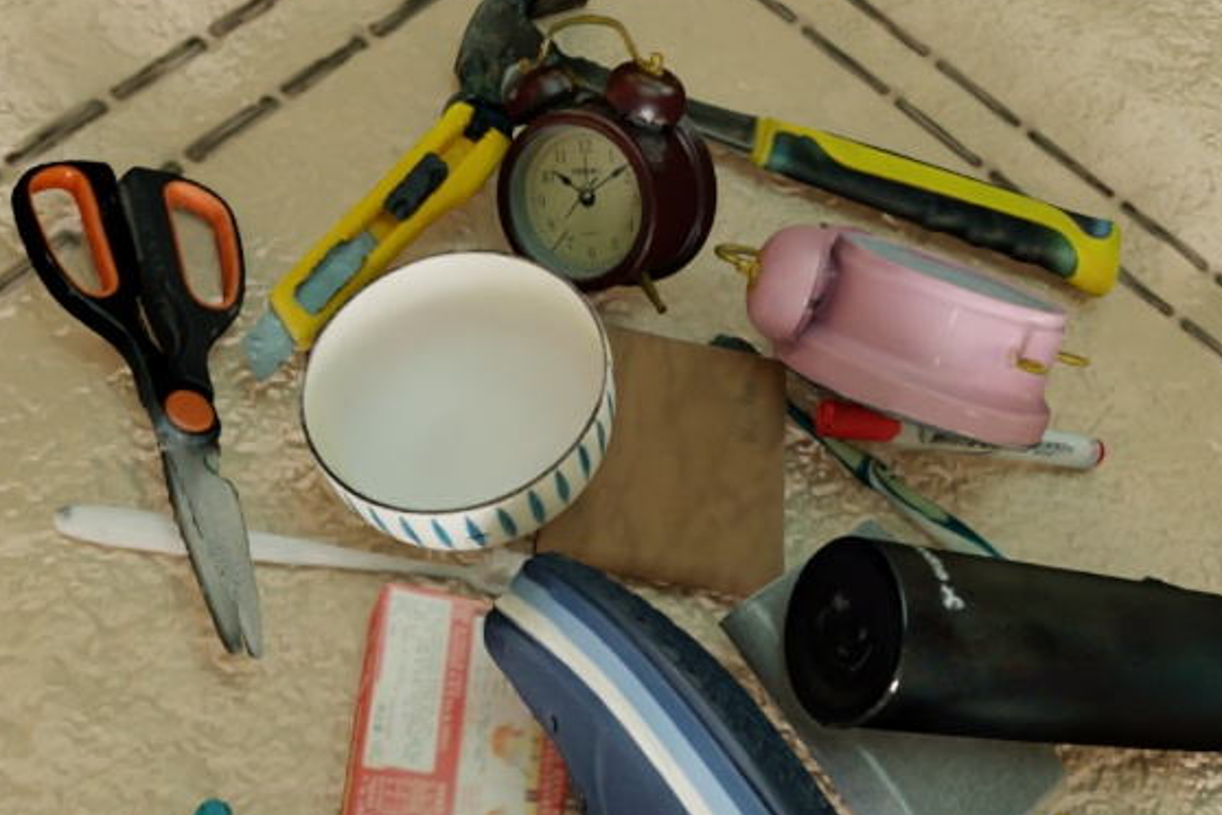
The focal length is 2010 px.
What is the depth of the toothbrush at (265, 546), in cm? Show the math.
Edge pixels: (54, 522), (514, 573)
True size parallel to the image plane ≈ 17.1 cm
Apparent size = √((514 - 54)² + (573 - 522)²) = 463 px
Depth = focal length · true size / apparent size = 2010 · 17.1 / 463 = 74.2 cm
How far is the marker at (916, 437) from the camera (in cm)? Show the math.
Edge pixels: (810, 416), (1105, 453)
True size parallel to the image plane ≈ 12.8 cm
Apparent size = √((1105 - 810)² + (453 - 416)²) = 297 px
Depth = focal length · true size / apparent size = 2010 · 12.8 / 297 = 86.6 cm
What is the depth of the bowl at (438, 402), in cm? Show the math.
Edge pixels: (299, 402), (616, 402)
True size parallel to the image plane ≈ 12.0 cm
Apparent size = 616 - 299 = 317 px
Depth = focal length · true size / apparent size = 2010 · 12.0 / 317 = 76.1 cm
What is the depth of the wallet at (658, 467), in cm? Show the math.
Edge pixels: (660, 335), (660, 587)
True size parallel to the image plane ≈ 10.2 cm
Apparent size = 587 - 335 = 252 px
Depth = focal length · true size / apparent size = 2010 · 10.2 / 252 = 81.4 cm
